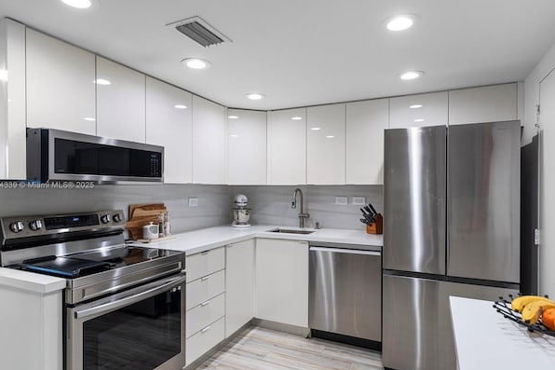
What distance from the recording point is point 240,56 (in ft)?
6.83

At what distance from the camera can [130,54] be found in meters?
2.06

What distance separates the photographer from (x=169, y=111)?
8.66 ft

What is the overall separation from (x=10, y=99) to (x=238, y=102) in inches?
77.3

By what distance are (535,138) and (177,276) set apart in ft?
8.59

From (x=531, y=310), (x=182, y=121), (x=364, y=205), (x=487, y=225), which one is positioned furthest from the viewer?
(x=364, y=205)

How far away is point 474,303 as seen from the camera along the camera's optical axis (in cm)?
156

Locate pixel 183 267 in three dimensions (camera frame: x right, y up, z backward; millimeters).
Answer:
(-662, -578, -2239)

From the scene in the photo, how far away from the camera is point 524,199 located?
7.91 ft

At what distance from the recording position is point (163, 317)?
2.05m

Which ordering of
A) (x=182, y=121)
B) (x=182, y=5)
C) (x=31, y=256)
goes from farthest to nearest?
1. (x=182, y=121)
2. (x=31, y=256)
3. (x=182, y=5)

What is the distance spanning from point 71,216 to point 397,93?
9.17ft

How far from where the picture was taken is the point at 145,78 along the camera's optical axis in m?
2.40

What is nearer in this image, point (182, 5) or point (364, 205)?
point (182, 5)

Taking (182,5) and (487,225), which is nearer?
(182,5)

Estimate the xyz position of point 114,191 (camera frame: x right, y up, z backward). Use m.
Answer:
(-1.28, -0.05, -2.47)

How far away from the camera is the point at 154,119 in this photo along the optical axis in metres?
2.47

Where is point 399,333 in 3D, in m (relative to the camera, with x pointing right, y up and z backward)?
(0.94, -1.14, -2.47)

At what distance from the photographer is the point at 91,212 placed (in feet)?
7.49

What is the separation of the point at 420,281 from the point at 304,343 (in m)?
1.21

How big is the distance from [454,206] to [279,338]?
1.93 m

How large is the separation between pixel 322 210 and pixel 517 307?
2.32m

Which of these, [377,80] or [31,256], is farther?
[377,80]
